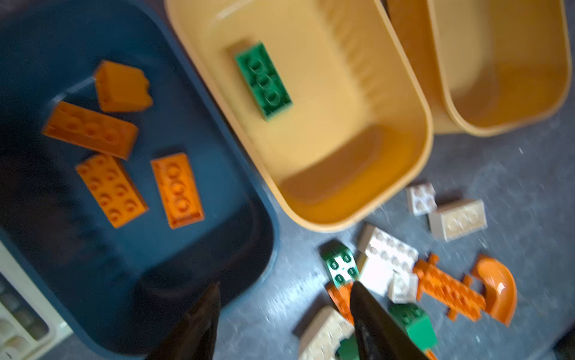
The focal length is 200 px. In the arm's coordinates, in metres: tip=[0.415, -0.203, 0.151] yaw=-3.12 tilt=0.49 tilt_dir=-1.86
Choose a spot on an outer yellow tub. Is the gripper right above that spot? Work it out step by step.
Outer yellow tub: pixel (344, 149)
Where the gripper would land: (271, 243)
Error right in the image ≈ 0.094 m
Error up in the image ≈ 0.083 m
Image right, in the arm's axes = (cos(yaw), sin(yaw)) = (cos(-3.12), sin(-3.12)) = (-1.000, -0.022)
Image up, in the arm's axes = (-sin(yaw), cos(yaw)) = (0.022, -1.000)
Move = error right × image right + error up × image up = 0.094 × (-1.000, -0.022) + 0.083 × (0.022, -1.000) = (-0.092, -0.085) m
New position = tip + move = (0.415, -0.203) + (-0.092, -0.085) = (0.323, -0.288) m
Distance to move = √((-0.092)² + (-0.085)²) = 0.125 m
Lined up (within 0.02 m)? 0.125 ≥ 0.02, so no
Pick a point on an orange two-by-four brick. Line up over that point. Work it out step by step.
Orange two-by-four brick: pixel (102, 173)
Where the gripper would land: (271, 243)
Error right in the image ≈ -0.154 m
Error up in the image ≈ 0.055 m
Image right, in the arm's axes = (cos(yaw), sin(yaw)) = (cos(-3.12), sin(-3.12)) = (-1.000, -0.022)
Image up, in the arm's axes = (-sin(yaw), cos(yaw)) = (0.022, -1.000)
Move = error right × image right + error up × image up = -0.154 × (-1.000, -0.022) + 0.055 × (0.022, -1.000) = (0.155, -0.052) m
New position = tip + move = (0.415, -0.203) + (0.155, -0.052) = (0.570, -0.255) m
Distance to move = √(0.155² + (-0.052)²) = 0.163 m
Lined up already (within 0.02 m)? 0.163 ≥ 0.02, so no
